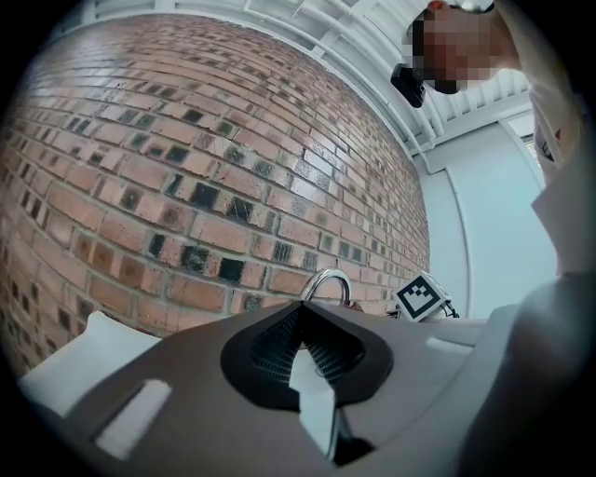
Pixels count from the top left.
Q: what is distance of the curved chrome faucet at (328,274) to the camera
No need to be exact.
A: 0.26 m
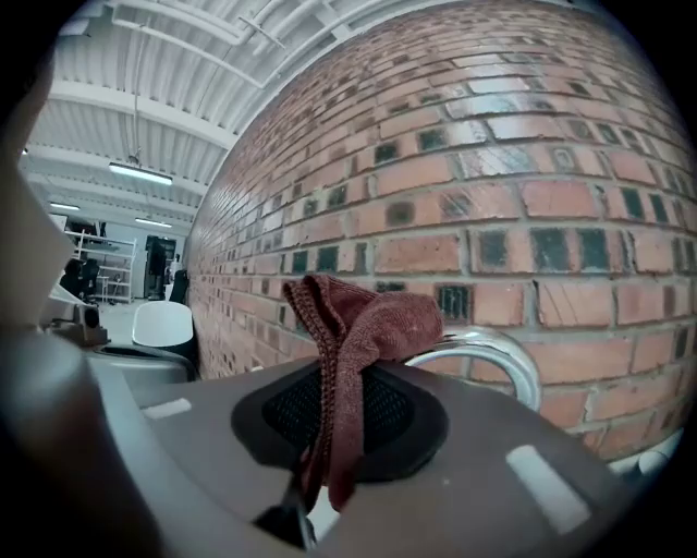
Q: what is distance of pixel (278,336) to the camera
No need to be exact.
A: 0.36 m
